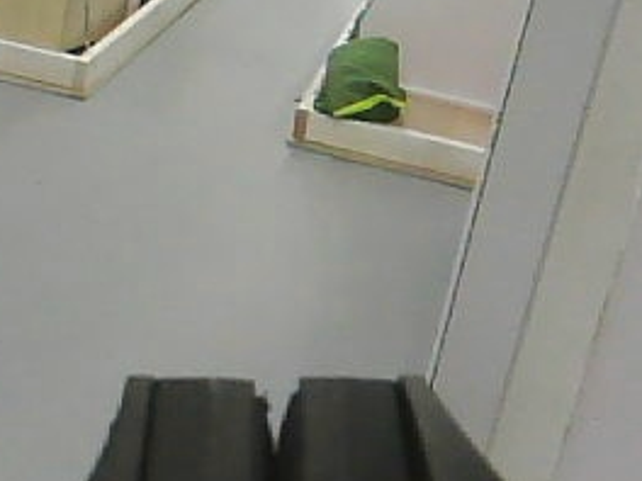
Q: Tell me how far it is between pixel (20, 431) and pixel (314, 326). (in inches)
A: A straight line from pixel (20, 431) to pixel (314, 326) would be 23.2 inches long.
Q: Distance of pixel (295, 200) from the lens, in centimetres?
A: Seen from the camera, pixel (295, 200) lies at a depth of 257.4 centimetres.
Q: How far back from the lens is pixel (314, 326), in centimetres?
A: The depth of pixel (314, 326) is 211.5 centimetres.
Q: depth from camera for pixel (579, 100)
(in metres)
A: Along the camera's viewing axis, pixel (579, 100) is 0.480 metres out.
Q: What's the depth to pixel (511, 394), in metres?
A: From the lens, pixel (511, 394) is about 0.541 metres away.
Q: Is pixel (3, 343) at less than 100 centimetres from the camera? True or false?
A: false
